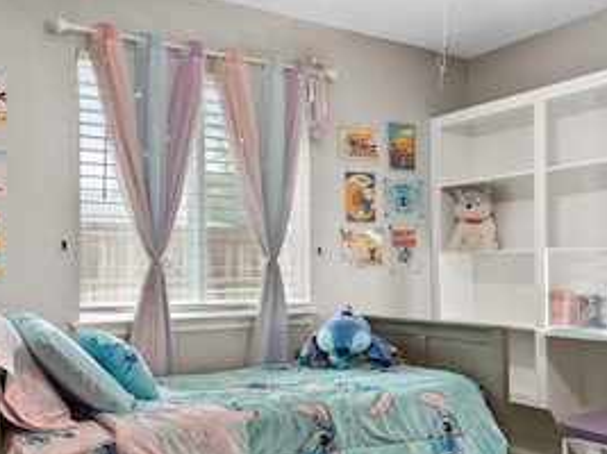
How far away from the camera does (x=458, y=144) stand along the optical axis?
4.29 meters

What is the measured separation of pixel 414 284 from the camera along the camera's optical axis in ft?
13.6

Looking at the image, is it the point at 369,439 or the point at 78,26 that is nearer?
the point at 369,439

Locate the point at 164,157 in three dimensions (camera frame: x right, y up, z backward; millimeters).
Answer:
(-630, 313, -3227)

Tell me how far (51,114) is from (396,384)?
6.16 feet

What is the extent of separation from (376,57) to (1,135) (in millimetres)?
2101

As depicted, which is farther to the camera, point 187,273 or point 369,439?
point 187,273

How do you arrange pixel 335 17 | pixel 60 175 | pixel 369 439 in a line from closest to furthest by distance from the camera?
pixel 369 439 < pixel 60 175 < pixel 335 17

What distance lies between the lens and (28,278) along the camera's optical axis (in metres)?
2.98

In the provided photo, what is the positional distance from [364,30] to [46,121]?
1.83 metres

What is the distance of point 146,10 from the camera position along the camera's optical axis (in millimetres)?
3333

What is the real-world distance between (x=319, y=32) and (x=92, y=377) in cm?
239

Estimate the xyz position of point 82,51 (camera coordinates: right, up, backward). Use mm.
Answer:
(-972, 776, -3162)

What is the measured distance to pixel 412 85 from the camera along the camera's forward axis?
4.21m

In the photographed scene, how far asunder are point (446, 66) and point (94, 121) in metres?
2.28

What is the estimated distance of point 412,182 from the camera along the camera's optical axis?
4156 mm

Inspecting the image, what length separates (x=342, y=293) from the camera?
3847 millimetres

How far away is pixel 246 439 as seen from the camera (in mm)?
2270

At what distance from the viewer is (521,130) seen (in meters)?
4.07

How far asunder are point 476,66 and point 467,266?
130cm

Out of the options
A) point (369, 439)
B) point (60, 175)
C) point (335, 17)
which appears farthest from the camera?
point (335, 17)

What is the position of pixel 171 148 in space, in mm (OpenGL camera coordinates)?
(-603, 358, -3254)

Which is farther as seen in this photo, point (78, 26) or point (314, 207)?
point (314, 207)
